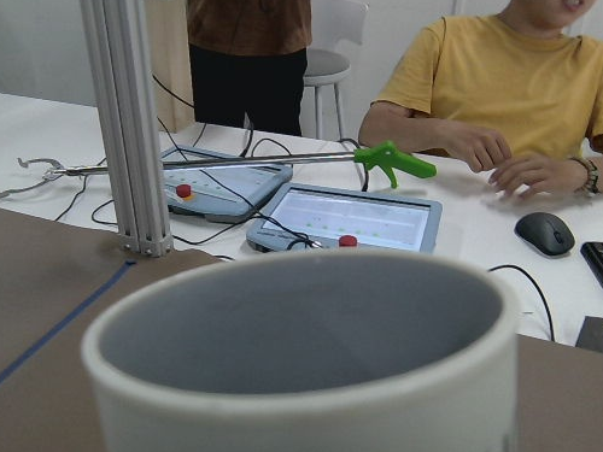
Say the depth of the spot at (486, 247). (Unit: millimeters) 939 millimeters from the camera.
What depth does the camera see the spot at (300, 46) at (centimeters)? Its depth is about 170.3 centimeters.
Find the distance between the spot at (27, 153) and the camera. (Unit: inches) Its depth is about 49.7 inches.
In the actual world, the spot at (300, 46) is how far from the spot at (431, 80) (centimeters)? The distance is about 52.6 centimeters.
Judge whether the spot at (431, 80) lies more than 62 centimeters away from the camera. Yes
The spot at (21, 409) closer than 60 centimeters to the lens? Yes
